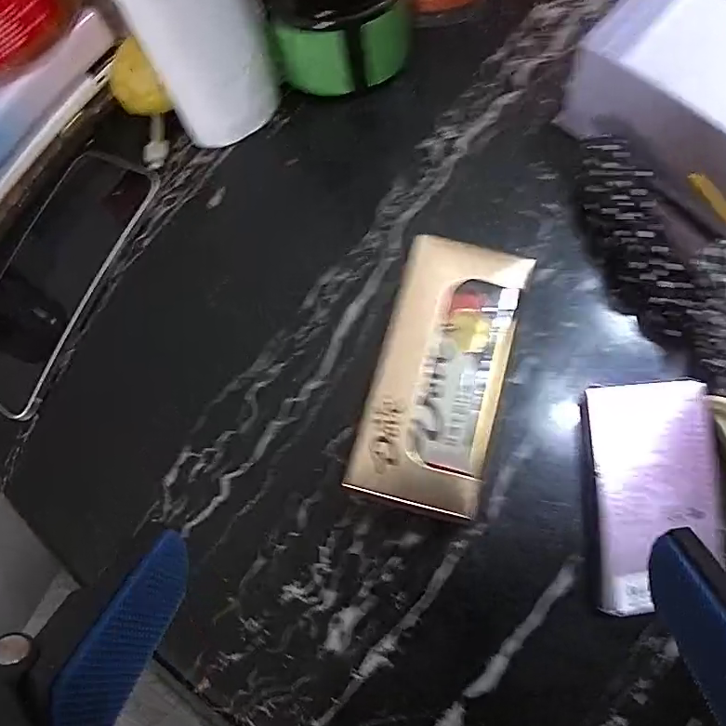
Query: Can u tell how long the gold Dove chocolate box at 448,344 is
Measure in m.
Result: Somewhere around 0.098 meters.
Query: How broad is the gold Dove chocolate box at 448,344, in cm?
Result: Around 4.4 centimeters across.
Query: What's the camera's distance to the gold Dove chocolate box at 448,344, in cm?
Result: Roughly 20.1 centimeters from the viewpoint.
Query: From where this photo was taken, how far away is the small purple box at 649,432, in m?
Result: Estimated at 0.211 meters.
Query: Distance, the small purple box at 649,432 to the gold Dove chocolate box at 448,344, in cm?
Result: Somewhere around 8.9 centimeters.
